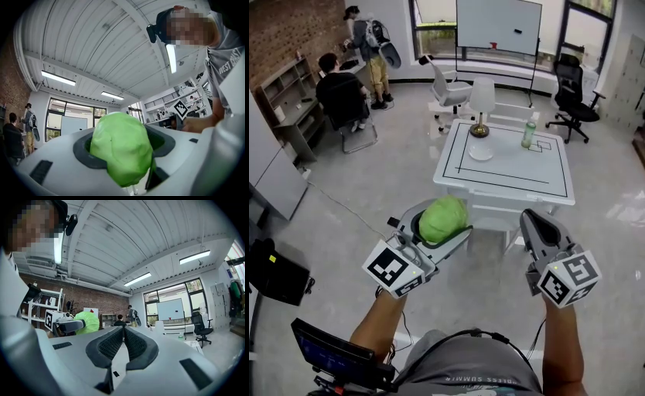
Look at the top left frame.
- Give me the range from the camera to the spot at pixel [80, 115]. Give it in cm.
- 288.8 centimetres.
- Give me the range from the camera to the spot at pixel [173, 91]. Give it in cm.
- 672.6 centimetres.
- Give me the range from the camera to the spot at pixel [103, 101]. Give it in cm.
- 396.0 centimetres.
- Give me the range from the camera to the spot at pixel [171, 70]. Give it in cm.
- 150.7 centimetres.
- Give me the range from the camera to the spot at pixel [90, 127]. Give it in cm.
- 298.5 centimetres.
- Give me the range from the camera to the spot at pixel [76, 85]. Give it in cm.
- 206.0 centimetres.
